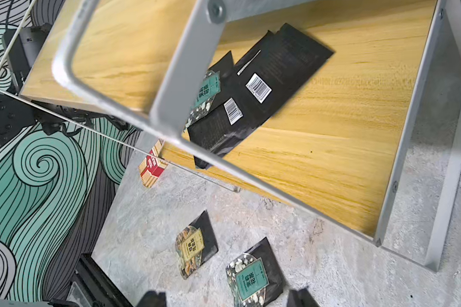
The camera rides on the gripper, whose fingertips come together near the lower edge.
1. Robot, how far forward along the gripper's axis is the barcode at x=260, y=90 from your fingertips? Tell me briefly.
Still 8.6 inches.
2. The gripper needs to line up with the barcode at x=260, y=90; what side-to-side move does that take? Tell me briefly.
About 1.5 inches right.
